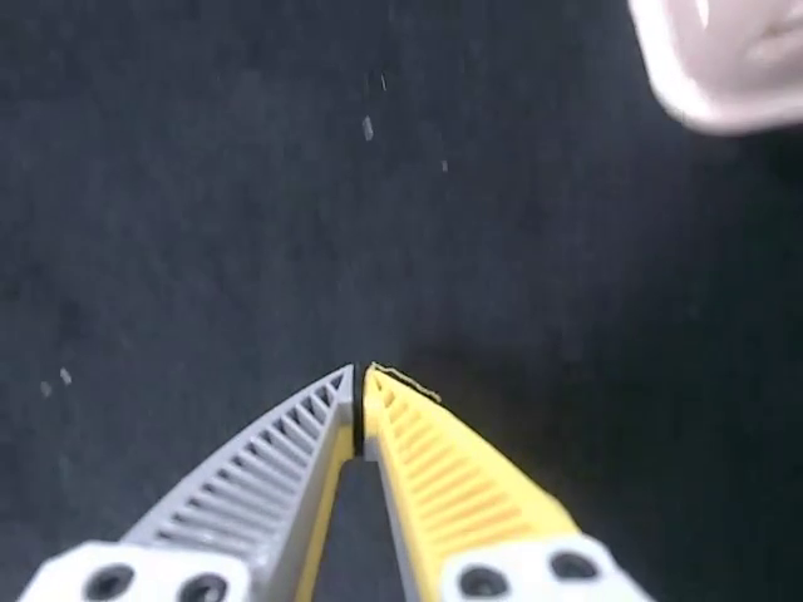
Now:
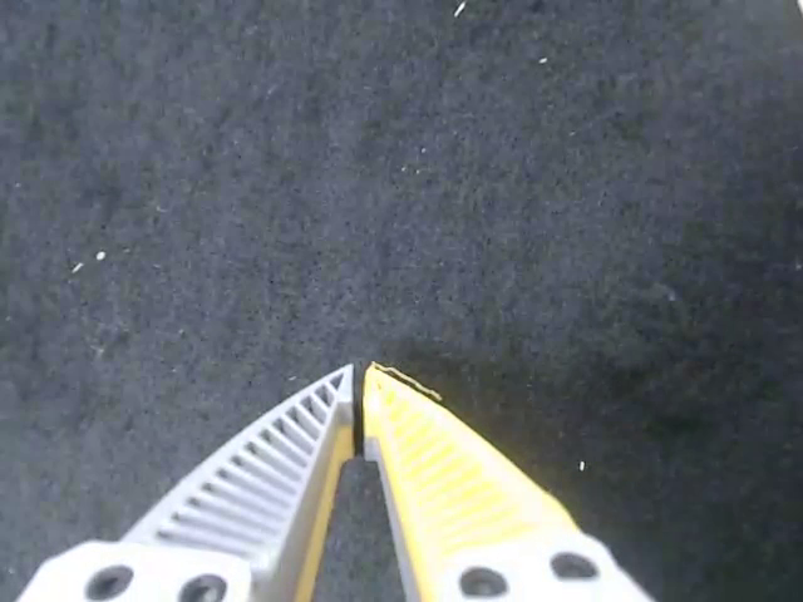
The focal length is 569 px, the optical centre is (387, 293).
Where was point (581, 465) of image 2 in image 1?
hidden
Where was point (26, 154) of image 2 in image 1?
out of view
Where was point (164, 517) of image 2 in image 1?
on the gripper
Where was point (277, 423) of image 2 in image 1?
on the gripper
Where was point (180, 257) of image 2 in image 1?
[133, 366]
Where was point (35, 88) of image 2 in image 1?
out of view
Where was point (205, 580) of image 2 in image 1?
on the gripper
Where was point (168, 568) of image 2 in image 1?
on the gripper
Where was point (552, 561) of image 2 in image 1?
on the gripper
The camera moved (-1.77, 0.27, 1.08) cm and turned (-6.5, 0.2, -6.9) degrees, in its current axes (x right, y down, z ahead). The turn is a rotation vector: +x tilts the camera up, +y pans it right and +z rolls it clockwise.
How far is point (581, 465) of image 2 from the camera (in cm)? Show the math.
Same point in image 1: hidden, so can't triangulate
Depth by eye ≈ 13.0 cm
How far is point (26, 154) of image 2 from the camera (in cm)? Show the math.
Same point in image 1: out of view, so can't triangulate
Depth by eye ≈ 15.5 cm
